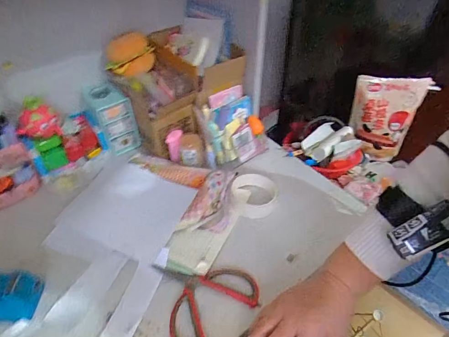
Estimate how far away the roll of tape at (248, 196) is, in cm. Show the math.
Opposite edges: (232, 193), (277, 193)
Physical size ≈ 8.0 cm
Apparent size = 277 - 232 = 45 px
Focal length ≈ 320 px
Distance = focal length * physical size / apparent size = 320 * 8.0 / 45 = 56.9 cm
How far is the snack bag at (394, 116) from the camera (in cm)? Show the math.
Opposite edges: (354, 90), (441, 90)
Physical size ≈ 23.3 cm
Apparent size = 441 - 354 = 87 px
Distance = focal length * physical size / apparent size = 320 * 23.3 / 87 = 85.7 cm
